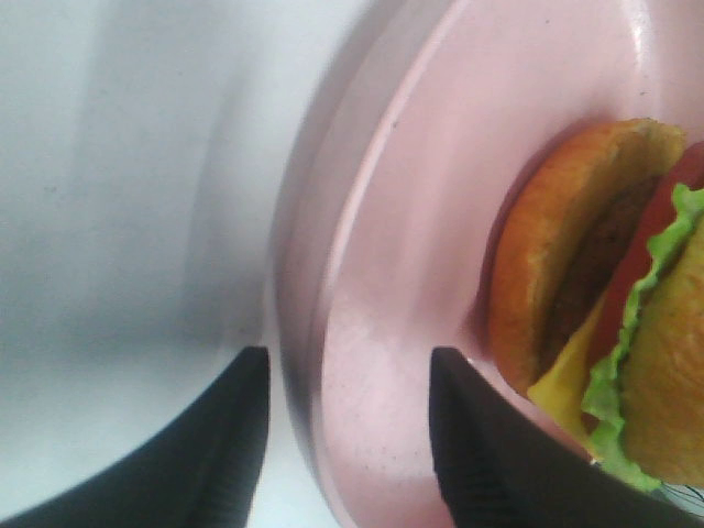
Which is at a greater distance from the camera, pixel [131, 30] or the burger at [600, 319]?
the burger at [600, 319]
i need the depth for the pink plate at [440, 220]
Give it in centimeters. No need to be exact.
16 cm
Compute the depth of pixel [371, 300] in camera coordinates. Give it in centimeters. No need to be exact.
15 cm
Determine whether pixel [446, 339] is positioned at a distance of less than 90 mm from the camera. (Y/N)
N
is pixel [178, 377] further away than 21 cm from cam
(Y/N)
N
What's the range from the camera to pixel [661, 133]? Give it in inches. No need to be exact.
7 in
